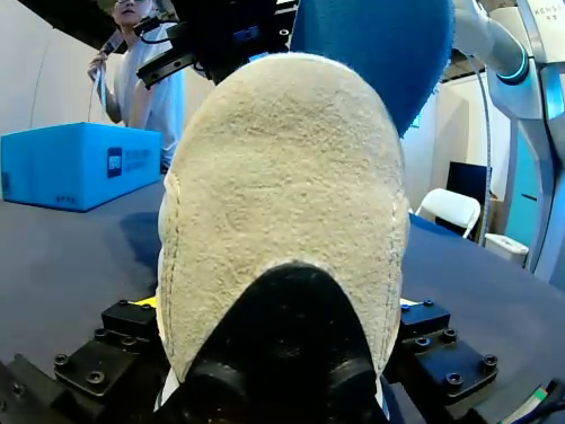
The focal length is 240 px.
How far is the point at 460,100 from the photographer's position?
2093 mm

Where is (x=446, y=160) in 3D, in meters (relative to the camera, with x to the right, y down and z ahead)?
(1.834, -0.545, 2.168)

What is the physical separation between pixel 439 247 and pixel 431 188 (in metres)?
2.377

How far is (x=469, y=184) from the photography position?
1850mm

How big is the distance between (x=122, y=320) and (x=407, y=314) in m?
0.095

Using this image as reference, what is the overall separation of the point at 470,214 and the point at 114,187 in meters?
1.300

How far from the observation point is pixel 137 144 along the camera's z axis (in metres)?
0.448

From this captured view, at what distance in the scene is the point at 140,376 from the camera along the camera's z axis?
0.046 meters

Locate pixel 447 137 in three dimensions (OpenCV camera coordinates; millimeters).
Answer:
(1853, -809, 2110)

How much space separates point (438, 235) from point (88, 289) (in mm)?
470

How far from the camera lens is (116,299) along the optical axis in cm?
13.0

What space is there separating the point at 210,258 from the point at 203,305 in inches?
0.47

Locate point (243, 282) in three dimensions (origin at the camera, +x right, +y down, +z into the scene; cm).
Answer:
(-0.9, 1.6, 5.2)

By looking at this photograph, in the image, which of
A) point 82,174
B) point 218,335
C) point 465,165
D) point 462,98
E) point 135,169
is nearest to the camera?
point 218,335

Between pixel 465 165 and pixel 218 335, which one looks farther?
pixel 465 165

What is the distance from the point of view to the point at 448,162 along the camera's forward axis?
2186 mm

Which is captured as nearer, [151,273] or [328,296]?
[328,296]

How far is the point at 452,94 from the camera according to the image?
204.1 centimetres

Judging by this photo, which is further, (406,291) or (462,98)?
(462,98)

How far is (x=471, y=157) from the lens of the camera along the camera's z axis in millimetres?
2214

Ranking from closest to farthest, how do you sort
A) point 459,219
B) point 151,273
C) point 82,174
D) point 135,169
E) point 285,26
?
1. point 285,26
2. point 151,273
3. point 82,174
4. point 135,169
5. point 459,219

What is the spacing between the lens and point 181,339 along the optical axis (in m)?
0.053

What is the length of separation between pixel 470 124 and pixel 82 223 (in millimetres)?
3489
